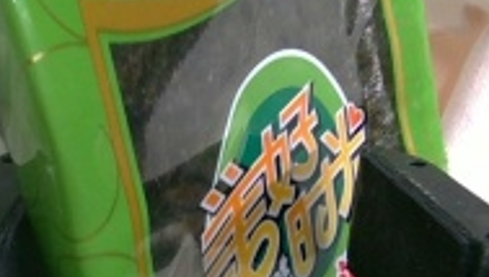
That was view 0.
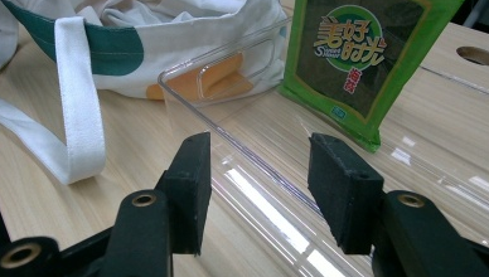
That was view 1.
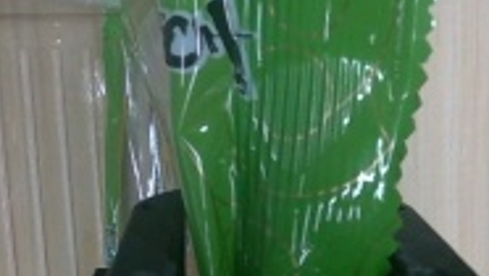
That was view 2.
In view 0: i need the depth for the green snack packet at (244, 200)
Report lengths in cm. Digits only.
8.6
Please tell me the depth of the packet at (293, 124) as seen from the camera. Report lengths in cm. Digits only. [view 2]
7.1
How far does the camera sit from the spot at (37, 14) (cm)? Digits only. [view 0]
4.9
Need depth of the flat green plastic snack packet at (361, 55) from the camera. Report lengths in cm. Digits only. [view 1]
20.9
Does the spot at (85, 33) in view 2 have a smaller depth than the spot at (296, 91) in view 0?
No.
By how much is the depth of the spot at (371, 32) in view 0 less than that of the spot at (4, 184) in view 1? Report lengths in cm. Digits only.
9.8
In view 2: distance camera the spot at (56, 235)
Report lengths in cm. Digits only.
19.5
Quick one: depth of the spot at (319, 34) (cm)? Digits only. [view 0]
9.7
